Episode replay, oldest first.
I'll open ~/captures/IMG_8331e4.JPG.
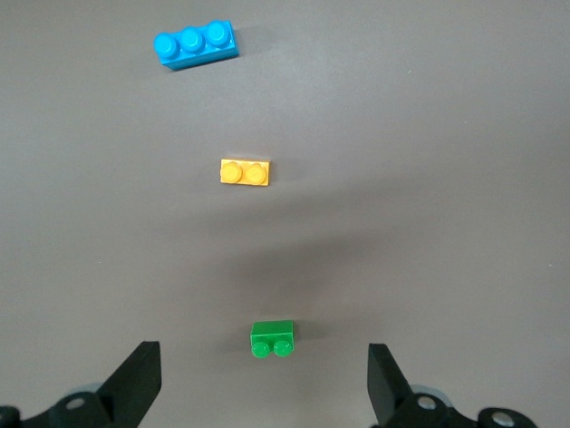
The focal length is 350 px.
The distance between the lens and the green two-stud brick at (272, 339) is 0.513 m.
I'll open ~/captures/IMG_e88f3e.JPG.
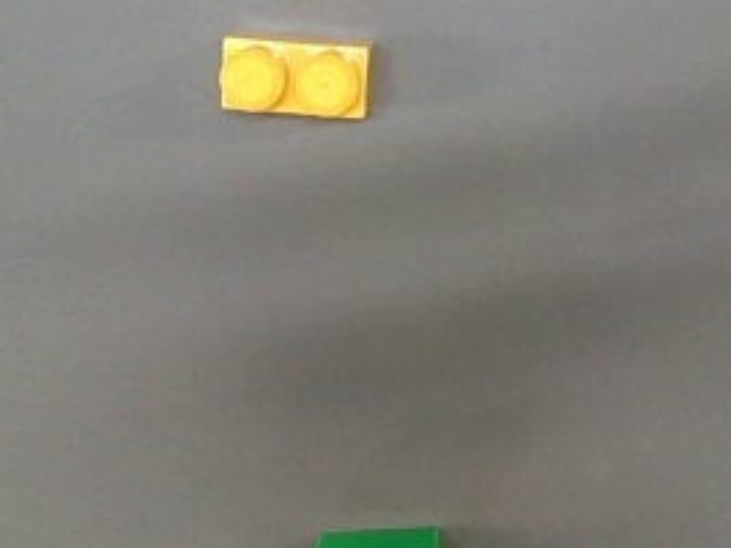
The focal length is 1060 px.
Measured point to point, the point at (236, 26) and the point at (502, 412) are 0.228 m apart.
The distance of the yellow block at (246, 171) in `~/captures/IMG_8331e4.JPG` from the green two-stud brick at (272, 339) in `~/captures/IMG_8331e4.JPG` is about 0.247 m.
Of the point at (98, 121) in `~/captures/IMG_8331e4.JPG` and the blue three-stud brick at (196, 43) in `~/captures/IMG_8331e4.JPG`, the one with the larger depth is the point at (98, 121) in `~/captures/IMG_8331e4.JPG`.
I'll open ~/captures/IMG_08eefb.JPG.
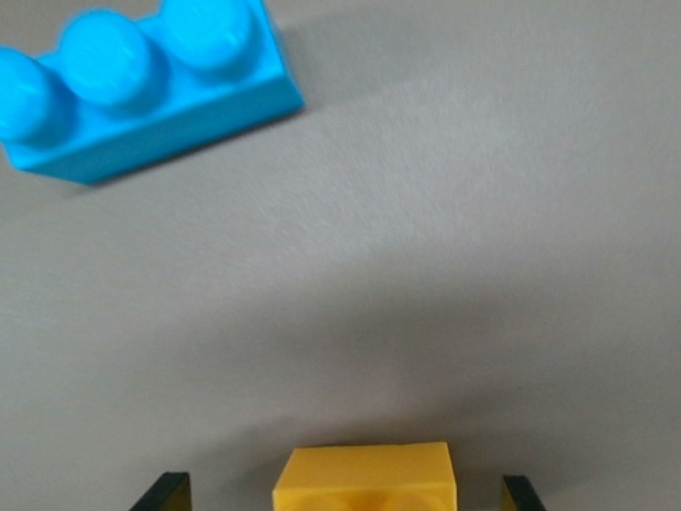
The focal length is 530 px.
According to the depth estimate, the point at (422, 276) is 0.203 m from the camera.
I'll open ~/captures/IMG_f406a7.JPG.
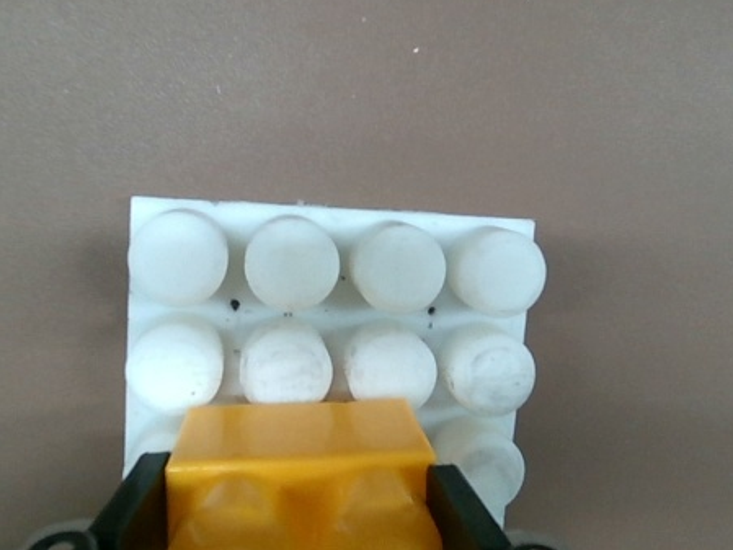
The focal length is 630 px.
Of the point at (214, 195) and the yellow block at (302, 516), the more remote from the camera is the point at (214, 195).
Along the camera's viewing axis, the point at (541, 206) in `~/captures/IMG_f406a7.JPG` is 0.216 m out.
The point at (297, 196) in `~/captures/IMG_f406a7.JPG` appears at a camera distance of 0.200 m.
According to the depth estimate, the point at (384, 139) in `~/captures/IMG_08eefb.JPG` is 0.203 m from the camera.
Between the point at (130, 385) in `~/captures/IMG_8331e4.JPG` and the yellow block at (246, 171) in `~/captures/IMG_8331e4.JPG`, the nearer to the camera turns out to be the point at (130, 385) in `~/captures/IMG_8331e4.JPG`.
